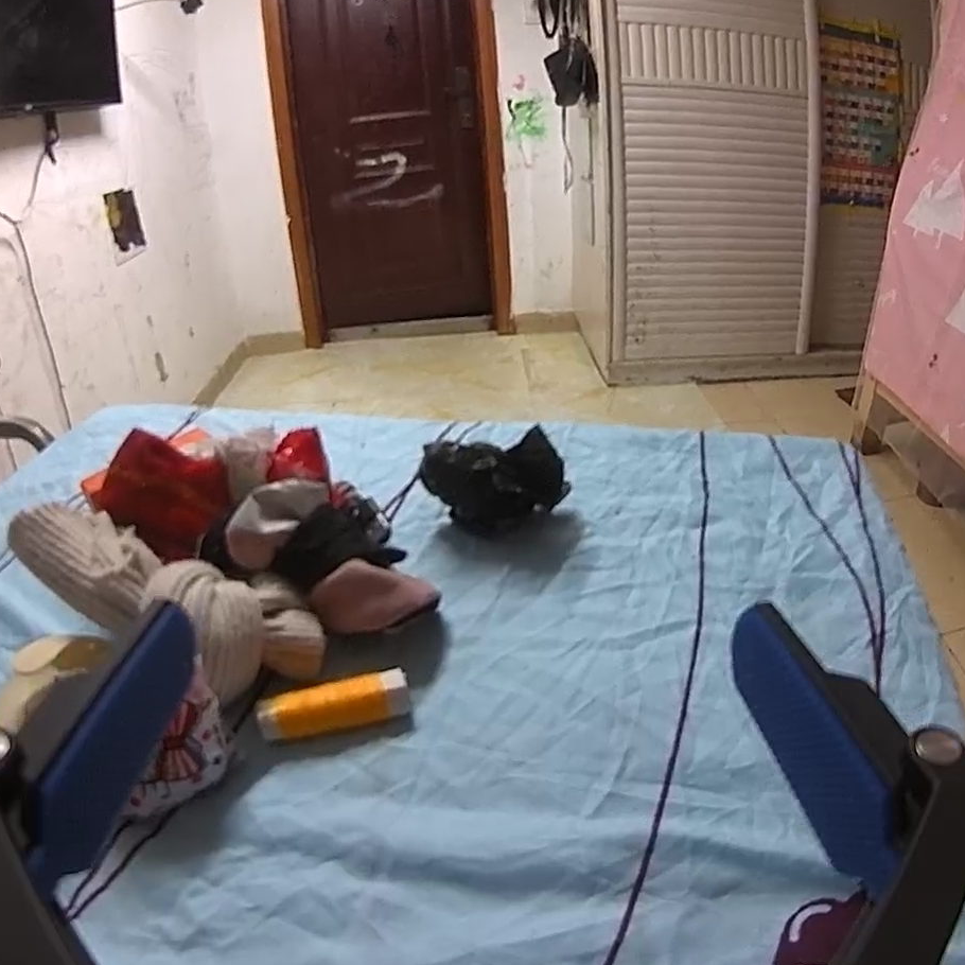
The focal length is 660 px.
### Of the left or right border of the picture, which does the orange tube sit away from?
right

### If the camera were centred on the pouch and should pan to centre the orange tube, which pan direction would be an error, left or right?
left

### Which border of the image, left or right, is nearer to the pouch?
left

